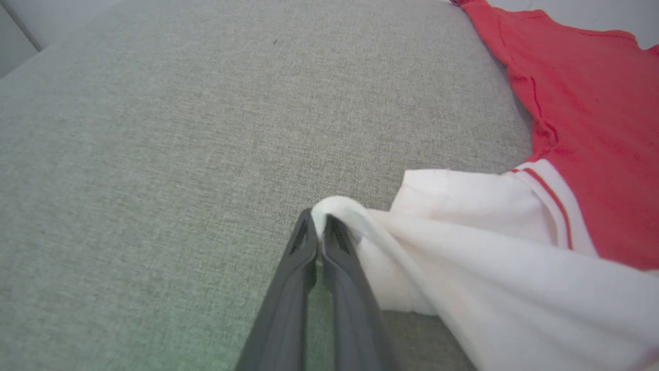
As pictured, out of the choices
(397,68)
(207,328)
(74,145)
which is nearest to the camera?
(207,328)

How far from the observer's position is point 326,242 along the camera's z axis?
3.20 inches

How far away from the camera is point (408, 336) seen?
0.086 meters

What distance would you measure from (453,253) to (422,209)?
20mm

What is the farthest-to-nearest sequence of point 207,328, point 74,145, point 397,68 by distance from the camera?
1. point 397,68
2. point 74,145
3. point 207,328

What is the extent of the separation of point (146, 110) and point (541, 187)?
194mm

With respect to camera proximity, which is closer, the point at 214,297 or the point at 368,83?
the point at 214,297

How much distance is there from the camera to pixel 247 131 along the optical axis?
12.9 cm

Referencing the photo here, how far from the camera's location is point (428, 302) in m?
0.087

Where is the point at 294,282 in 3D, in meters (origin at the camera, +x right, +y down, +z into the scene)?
(-0.009, 0.027, 0.067)

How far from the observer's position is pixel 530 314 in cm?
8.5

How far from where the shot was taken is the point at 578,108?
5.38 inches

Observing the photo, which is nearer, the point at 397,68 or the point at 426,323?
the point at 426,323

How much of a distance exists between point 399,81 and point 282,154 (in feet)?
0.283

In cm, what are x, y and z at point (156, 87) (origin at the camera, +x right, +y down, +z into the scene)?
(-10.0, -5.4, 14.7)

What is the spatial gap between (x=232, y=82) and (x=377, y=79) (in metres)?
0.086

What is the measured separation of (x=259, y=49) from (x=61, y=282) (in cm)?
15.9

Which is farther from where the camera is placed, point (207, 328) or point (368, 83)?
point (368, 83)

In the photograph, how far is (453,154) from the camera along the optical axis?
123 mm

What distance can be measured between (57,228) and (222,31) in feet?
0.520

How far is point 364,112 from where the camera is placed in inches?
5.41

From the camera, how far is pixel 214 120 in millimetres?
133

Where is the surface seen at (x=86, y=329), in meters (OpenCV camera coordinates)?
(-0.084, 0.052, 0.084)
